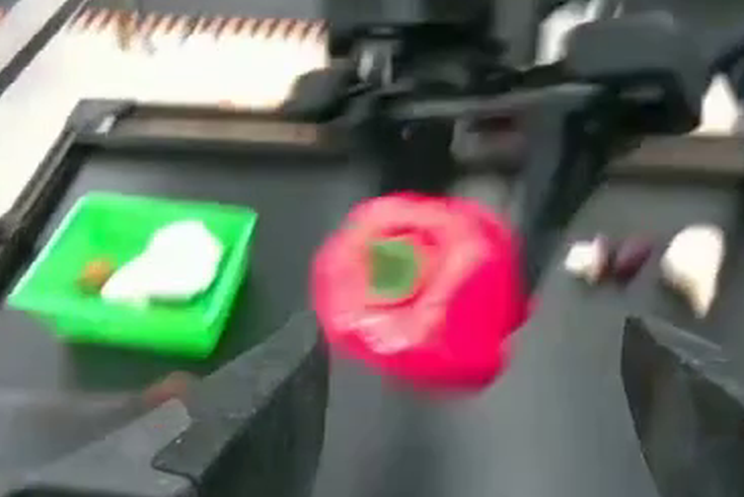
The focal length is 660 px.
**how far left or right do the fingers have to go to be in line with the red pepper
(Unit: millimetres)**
12 mm left.

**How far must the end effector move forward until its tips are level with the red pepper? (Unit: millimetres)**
148 mm.

